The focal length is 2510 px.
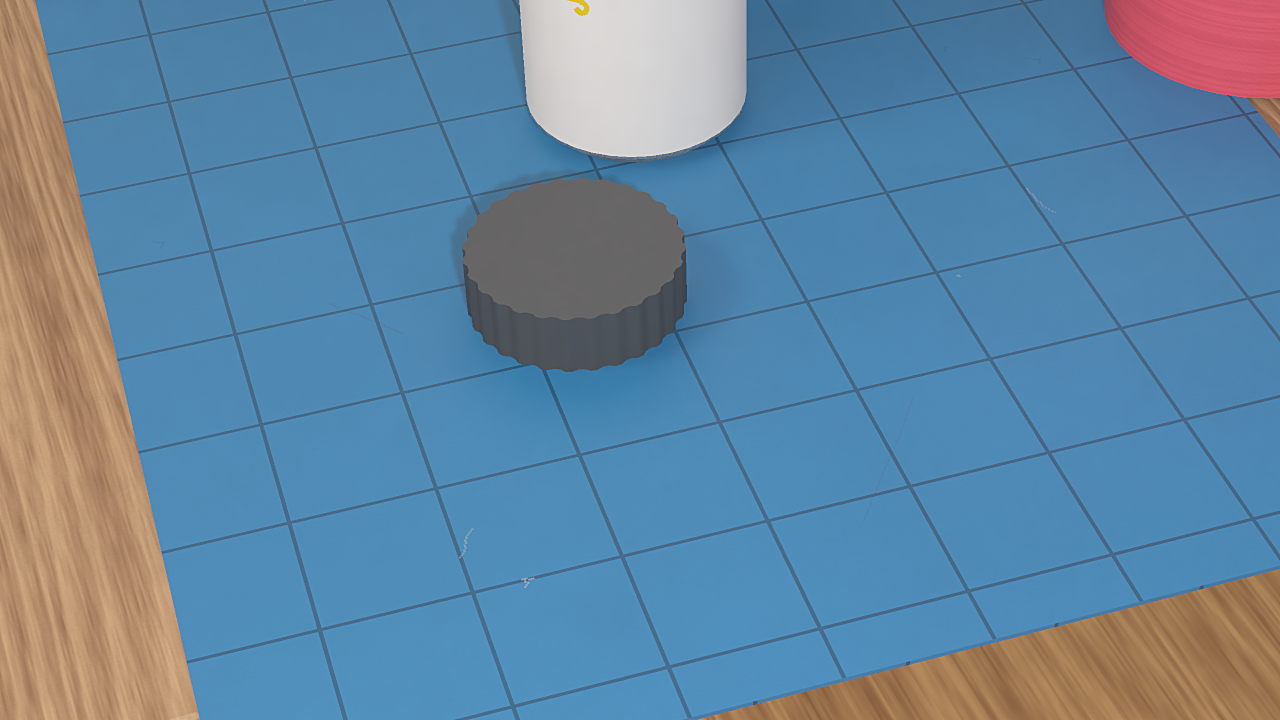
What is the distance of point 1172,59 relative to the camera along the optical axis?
29.73 inches

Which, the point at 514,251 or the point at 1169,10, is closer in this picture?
the point at 514,251

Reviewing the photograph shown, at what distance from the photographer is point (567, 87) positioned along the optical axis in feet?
2.368

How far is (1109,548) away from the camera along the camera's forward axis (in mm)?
616

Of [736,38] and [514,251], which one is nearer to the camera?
[514,251]

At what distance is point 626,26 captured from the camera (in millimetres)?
700

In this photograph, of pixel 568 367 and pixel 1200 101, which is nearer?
pixel 568 367

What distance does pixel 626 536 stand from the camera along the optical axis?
624mm

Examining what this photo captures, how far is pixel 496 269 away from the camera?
674 millimetres

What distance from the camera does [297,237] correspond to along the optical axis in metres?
0.716

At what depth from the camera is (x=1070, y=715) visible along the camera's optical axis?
59.74 inches

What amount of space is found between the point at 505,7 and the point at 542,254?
14.9cm

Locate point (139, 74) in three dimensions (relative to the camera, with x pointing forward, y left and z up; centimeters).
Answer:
(77.8, 15.5, 8.8)

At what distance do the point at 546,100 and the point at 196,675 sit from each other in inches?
8.61

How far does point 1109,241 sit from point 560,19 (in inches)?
6.54

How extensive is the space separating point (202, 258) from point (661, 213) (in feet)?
0.432

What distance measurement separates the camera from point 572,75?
718mm

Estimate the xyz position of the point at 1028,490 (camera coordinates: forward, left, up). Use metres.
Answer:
(0.631, -0.098, -0.033)

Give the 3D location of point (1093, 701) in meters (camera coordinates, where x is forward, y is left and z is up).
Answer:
(1.525, -0.275, -0.207)

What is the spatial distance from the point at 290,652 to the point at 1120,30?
13.19 inches
